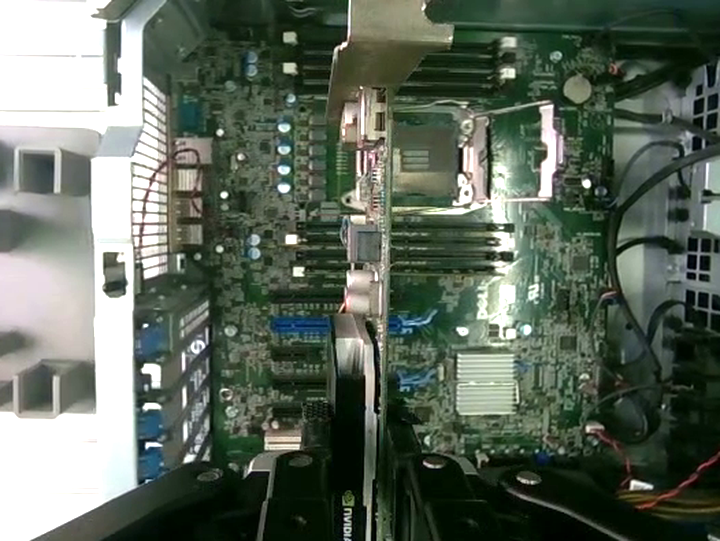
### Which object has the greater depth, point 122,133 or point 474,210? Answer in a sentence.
Point 474,210 is further.

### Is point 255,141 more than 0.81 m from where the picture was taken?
no

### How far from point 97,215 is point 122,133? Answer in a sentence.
I get 0.039 m.

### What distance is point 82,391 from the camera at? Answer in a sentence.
Its depth is about 0.381 m.

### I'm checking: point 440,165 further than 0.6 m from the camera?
no

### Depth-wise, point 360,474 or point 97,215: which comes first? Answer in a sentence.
That's point 360,474.

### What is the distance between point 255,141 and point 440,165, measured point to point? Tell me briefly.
Close to 0.130 m.

